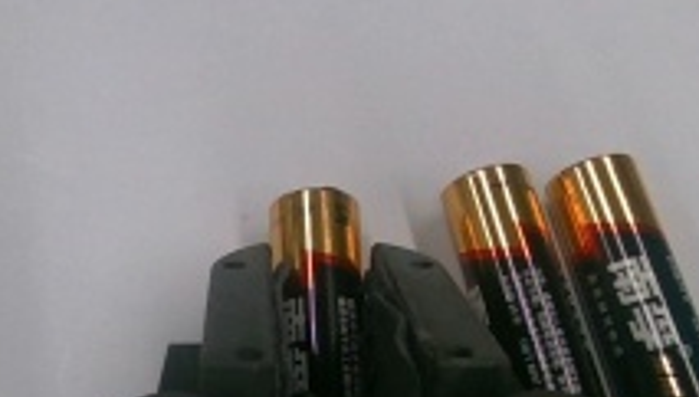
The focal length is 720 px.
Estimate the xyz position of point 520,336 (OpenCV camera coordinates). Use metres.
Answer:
(0.024, 0.020, 0.104)

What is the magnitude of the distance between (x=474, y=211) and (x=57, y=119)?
74 mm

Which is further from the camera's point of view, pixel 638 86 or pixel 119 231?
pixel 638 86

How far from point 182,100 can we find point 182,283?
0.117 feet

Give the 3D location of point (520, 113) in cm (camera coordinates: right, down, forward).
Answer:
(3.0, -1.5, 13.6)

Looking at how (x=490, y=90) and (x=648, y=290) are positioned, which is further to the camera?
(x=490, y=90)

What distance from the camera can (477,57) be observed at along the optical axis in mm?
141

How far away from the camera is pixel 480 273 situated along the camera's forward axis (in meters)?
0.110

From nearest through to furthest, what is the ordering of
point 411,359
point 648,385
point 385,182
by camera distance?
point 411,359
point 648,385
point 385,182

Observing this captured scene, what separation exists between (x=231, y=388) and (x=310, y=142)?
0.066 metres

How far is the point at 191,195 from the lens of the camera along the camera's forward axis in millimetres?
121

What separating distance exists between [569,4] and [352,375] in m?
0.096

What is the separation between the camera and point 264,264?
0.091 m

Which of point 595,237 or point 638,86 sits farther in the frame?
point 638,86

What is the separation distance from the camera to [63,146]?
12.3cm

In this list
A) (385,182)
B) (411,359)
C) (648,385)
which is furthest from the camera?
(385,182)

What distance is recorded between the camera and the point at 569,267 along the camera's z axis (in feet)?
0.390

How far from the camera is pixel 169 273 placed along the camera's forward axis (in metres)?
0.114

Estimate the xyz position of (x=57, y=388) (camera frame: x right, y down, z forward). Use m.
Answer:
(-0.045, 0.029, 0.104)

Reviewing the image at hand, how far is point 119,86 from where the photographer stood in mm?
129

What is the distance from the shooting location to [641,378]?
0.104 meters
